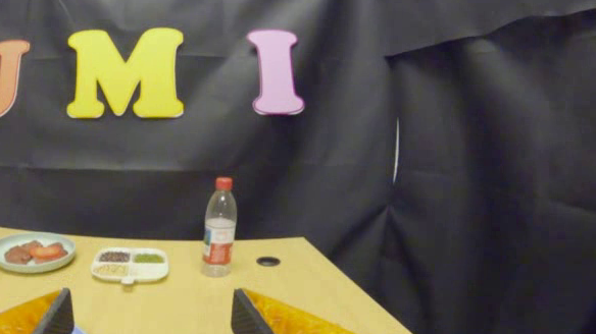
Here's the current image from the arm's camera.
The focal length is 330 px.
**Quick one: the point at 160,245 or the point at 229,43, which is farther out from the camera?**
The point at 229,43 is more distant.

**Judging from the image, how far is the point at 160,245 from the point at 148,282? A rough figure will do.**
It's about 20 cm.

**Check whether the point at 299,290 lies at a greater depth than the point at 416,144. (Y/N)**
N

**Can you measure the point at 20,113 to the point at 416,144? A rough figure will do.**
125 cm or so.

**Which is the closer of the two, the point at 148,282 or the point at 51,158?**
The point at 148,282.

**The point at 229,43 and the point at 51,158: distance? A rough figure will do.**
Approximately 69 cm.

